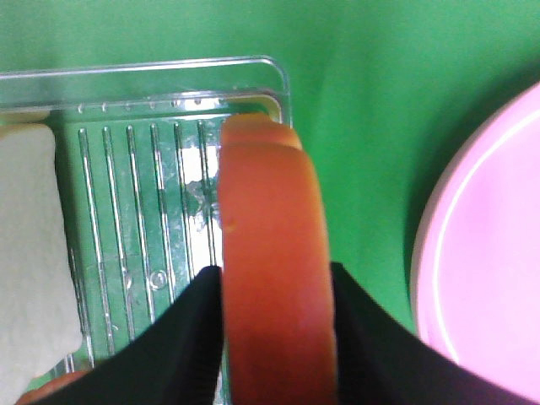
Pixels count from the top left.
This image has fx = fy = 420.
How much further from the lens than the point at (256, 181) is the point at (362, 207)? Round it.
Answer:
It's 0.13m deeper.
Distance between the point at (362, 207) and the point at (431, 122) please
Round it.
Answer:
Best guess: 0.05m.
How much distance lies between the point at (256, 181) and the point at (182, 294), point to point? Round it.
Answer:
Around 0.04m, point to point.
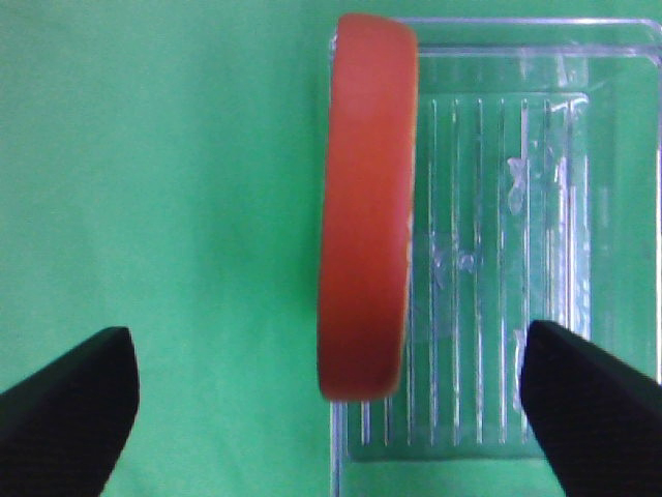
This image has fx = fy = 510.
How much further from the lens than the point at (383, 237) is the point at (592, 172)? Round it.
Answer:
It's 0.14m deeper.
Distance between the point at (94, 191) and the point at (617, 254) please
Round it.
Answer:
Best guess: 0.25m.
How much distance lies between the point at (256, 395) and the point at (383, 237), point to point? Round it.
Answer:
Around 0.16m, point to point.
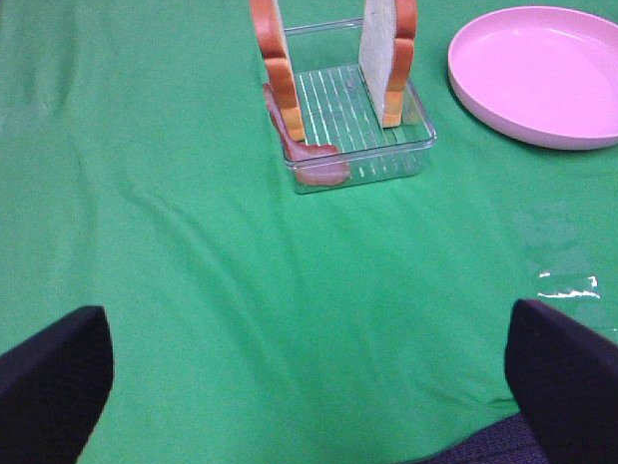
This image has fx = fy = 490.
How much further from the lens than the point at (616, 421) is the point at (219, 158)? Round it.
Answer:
It's 0.39m deeper.
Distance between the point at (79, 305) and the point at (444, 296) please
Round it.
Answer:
Best guess: 0.29m.
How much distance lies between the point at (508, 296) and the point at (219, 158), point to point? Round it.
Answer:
Around 0.29m, point to point.
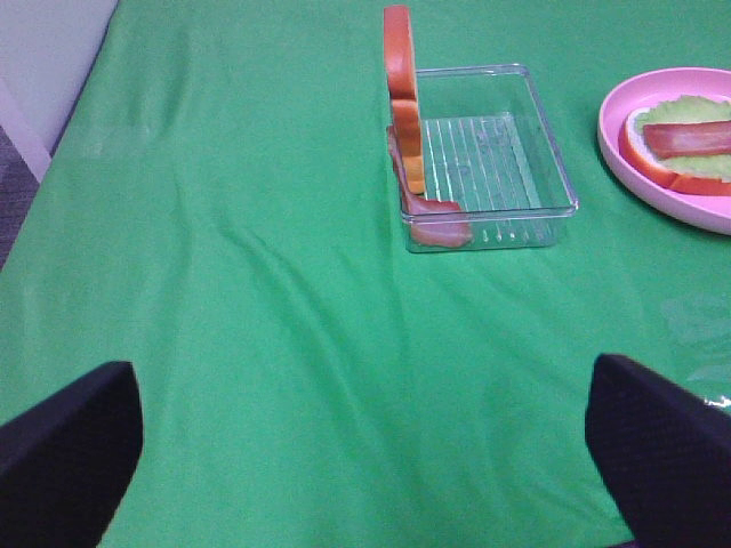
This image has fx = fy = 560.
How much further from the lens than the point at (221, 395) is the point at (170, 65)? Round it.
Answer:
It's 0.26m deeper.
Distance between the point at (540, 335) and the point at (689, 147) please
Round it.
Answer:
Best guess: 0.22m.
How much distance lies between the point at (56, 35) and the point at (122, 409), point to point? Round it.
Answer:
Around 0.60m, point to point.
